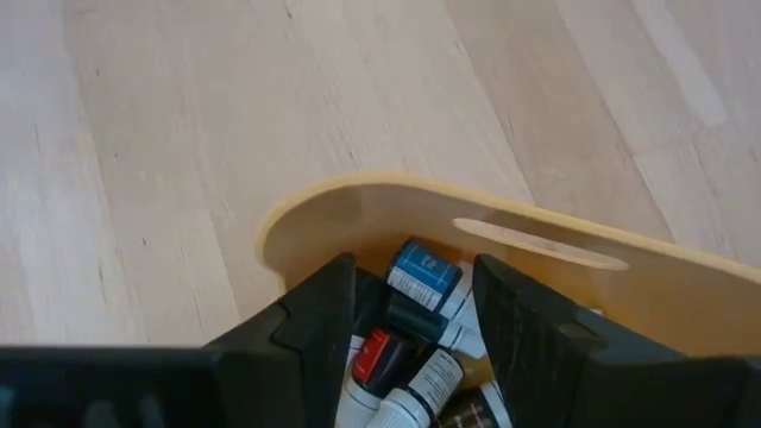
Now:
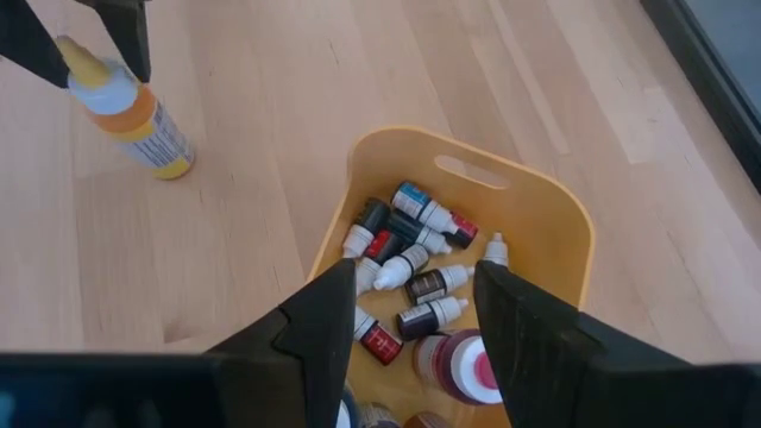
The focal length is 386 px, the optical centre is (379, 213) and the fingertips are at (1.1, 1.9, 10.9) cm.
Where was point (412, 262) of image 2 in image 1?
[430, 403]
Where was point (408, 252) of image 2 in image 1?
[423, 378]
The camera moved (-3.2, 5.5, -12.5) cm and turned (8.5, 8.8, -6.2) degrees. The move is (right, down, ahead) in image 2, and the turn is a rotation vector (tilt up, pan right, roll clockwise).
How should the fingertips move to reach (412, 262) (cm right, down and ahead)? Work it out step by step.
Same point in image 1: (430, 403)
Lens distortion: small
Corrected for the turn = (430, 403) rotated by (-8.5, -8.8, 6.2) degrees = (346, 481)
Parallax in y = 481 − 262 = 219 px
Pixels from centre = 481 − 213 = 268 px
Depth = (focal length × move down − pixels from centre × move ahead) / parallax = (386 × 5.5 − 268 × (-12.5)) / 219 = (2123 − (-3350)) / 219 = 5473 / 219 = 25.0 cm
Right of the camera = (x − centre x) × depth / focal length = (412 − 379) × 25.0 / 386 = 2.1 cm
Down from the camera = (y − centre y) × depth / focal length = (262 − 213) × 25.0 / 386 = 3.2 cm
Offset = (right, down, depth) − fingertips = (2.1, 3.2, 25.0) − (1.1, 1.9, 10.9) = (1.0, 1.3, 14.1) cm
Between the fingers? no
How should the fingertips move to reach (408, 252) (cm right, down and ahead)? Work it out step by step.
Same point in image 1: (423, 378)
Lens distortion: small
Corrected for the turn = (423, 378) rotated by (-8.5, -8.8, 6.2) degrees = (342, 451)
Parallax in y = 451 − 252 = 199 px
Pixels from centre = 451 − 213 = 238 px
Depth = (focal length × move down − pixels from centre × move ahead) / parallax = (386 × 5.5 − 238 × (-12.5)) / 199 = (2123 − (-2975)) / 199 = 5098 / 199 = 25.6 cm
Right of the camera = (x − centre x) × depth / focal length = (408 − 379) × 25.6 / 386 = 1.9 cm
Down from the camera = (y − centre y) × depth / focal length = (252 − 213) × 25.6 / 386 = 2.6 cm
Offset = (right, down, depth) − fingertips = (1.9, 2.6, 25.6) − (1.1, 1.9, 10.9) = (0.8, 0.7, 14.7) cm
Between the fingers? no
